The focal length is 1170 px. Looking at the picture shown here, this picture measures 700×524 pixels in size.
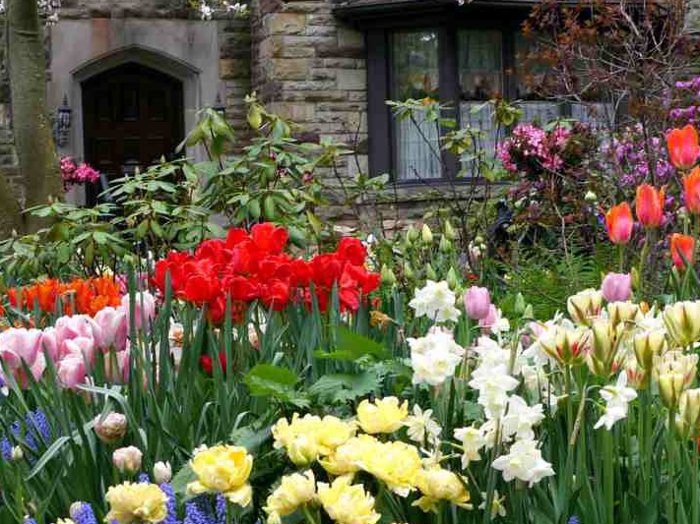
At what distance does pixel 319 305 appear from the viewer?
9.45 feet

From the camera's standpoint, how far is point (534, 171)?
264 inches

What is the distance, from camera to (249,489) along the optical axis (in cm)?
145

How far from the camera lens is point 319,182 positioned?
4927 millimetres

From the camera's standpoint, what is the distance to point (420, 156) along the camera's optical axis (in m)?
11.8

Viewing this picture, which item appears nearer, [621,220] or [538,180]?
[621,220]

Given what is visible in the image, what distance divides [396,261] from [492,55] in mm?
7526

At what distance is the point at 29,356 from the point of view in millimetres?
2163

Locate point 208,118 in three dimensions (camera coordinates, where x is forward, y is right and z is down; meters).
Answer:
(4.57, -0.55, -0.56)

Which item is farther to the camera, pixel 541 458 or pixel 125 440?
pixel 125 440

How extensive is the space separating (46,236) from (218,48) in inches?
277

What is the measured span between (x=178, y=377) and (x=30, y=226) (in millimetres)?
4758

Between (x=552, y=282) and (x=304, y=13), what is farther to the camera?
(x=304, y=13)

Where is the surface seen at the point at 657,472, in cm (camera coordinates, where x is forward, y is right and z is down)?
(174, 46, 32)

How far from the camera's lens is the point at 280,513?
142 centimetres

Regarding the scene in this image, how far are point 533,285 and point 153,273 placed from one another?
5.74 feet

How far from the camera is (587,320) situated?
1.75 m

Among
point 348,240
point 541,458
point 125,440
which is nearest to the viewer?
point 541,458

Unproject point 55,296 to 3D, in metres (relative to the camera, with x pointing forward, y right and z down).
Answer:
(3.17, -0.79, 0.09)

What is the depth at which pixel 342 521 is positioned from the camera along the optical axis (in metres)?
1.34

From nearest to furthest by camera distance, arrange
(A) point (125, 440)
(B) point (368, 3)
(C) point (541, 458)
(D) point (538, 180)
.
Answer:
(C) point (541, 458) → (A) point (125, 440) → (D) point (538, 180) → (B) point (368, 3)

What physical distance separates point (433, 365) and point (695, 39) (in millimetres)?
7266

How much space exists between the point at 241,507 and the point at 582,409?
609 millimetres
